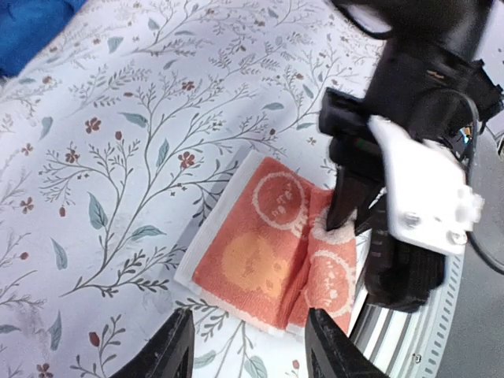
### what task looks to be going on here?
folding a cloth

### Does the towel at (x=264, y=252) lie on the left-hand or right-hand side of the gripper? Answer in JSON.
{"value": "right"}

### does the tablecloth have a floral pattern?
Yes, it's printed with leafy vines and small red flowers.

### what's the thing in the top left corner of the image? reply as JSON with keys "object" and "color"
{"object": "unidentified item, only partly in view", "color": "blue"}

